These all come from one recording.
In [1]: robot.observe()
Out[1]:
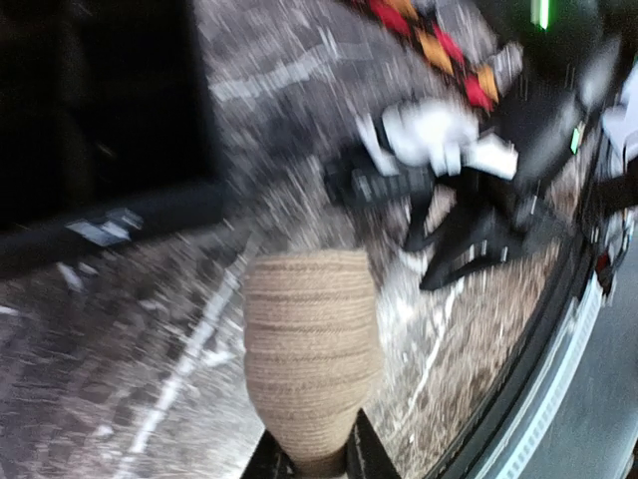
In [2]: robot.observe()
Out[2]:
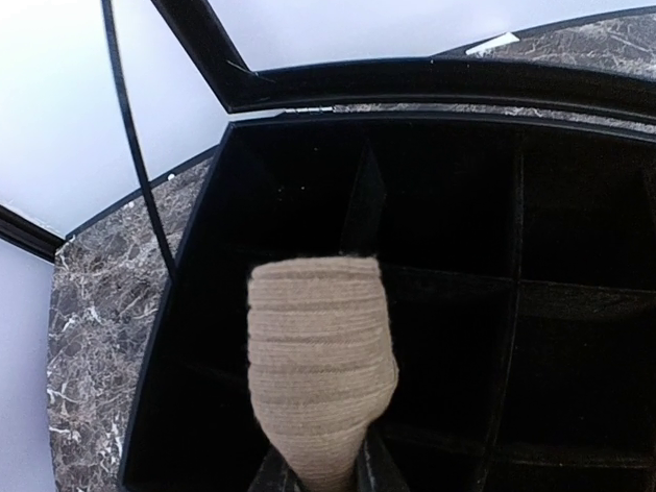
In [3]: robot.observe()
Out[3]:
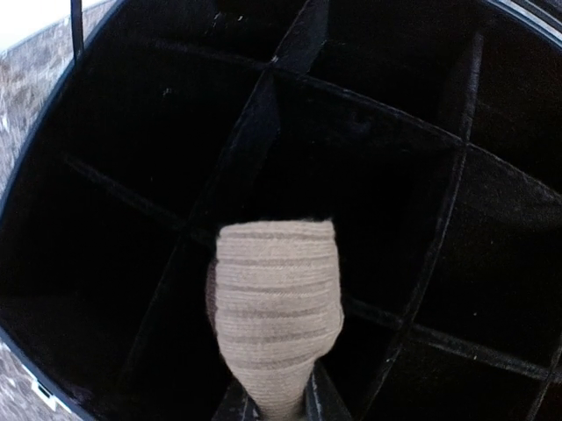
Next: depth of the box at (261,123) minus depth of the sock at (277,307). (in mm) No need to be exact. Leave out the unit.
64
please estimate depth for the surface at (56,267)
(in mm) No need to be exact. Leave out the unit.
142
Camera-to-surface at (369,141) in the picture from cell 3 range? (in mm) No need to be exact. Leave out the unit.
138
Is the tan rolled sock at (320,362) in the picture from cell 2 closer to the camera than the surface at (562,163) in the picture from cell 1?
yes
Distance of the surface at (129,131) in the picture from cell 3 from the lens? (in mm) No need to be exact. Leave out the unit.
160
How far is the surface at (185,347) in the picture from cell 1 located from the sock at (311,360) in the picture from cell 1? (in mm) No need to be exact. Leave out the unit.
168
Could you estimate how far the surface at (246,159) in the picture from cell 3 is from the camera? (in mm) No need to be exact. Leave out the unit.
135
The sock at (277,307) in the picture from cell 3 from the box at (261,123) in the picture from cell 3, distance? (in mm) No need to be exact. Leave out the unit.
90
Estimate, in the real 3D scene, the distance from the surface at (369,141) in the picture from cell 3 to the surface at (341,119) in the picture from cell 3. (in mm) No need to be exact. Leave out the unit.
18
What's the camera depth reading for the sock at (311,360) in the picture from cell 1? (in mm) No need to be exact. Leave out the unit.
66
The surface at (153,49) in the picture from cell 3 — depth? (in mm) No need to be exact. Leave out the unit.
135
